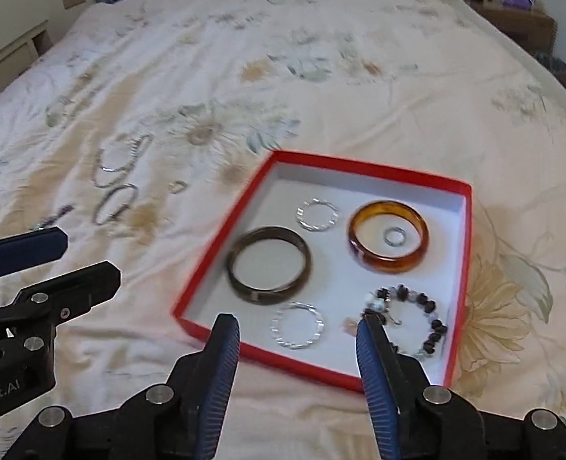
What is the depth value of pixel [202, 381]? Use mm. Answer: 84 mm
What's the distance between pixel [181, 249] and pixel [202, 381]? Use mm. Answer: 287 mm
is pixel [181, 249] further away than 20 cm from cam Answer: yes
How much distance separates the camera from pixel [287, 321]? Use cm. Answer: 29.1 cm
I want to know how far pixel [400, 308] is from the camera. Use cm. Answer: 28.2 cm
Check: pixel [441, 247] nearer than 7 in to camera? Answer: no
